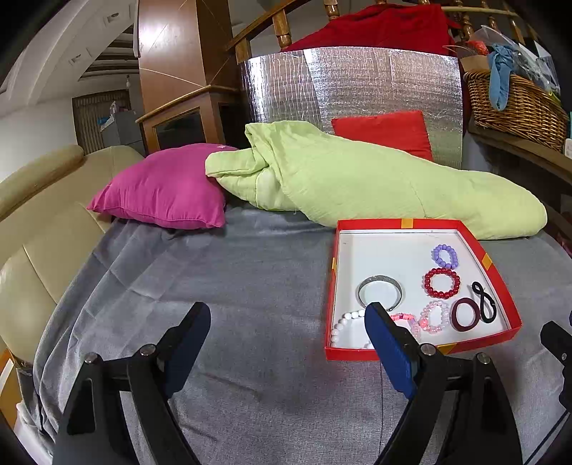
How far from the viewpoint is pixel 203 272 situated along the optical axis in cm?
39.9

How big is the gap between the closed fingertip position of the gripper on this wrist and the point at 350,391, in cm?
14.1

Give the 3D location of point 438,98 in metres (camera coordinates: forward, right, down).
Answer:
(0.613, 0.664, -0.641)

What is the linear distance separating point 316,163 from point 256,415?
0.40 metres

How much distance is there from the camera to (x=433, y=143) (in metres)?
0.73

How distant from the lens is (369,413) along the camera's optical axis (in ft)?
0.51

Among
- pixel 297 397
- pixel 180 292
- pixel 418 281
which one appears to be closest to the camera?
pixel 297 397

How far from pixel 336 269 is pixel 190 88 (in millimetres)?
898

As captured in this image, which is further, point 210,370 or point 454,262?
point 454,262

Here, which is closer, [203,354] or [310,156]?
[203,354]

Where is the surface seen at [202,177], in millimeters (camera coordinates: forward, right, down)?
(478, -198, -163)

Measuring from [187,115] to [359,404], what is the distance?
1.03 m

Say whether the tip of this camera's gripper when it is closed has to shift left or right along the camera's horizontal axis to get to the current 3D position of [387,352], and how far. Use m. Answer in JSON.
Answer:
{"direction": "right", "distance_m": 0.045}

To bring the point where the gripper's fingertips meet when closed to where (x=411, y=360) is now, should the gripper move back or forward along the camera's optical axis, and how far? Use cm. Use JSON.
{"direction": "back", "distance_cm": 6.7}

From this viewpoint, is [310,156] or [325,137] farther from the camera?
[325,137]

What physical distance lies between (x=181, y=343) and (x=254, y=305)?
9.30 inches

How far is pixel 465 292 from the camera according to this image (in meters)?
0.23

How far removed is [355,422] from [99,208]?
2.236 feet

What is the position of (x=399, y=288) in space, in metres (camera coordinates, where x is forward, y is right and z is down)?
(0.273, 0.158, 0.060)

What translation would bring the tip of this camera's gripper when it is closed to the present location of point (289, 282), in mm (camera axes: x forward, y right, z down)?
(210, 6, 23)

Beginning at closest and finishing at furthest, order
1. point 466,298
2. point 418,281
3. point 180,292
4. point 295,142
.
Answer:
1. point 466,298
2. point 418,281
3. point 180,292
4. point 295,142

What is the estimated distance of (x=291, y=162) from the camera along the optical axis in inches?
16.00

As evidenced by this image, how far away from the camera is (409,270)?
0.30 m

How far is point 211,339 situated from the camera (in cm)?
26.2

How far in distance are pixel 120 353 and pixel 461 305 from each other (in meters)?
0.51

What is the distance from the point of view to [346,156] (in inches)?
15.24

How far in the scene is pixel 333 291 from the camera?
11.29 inches
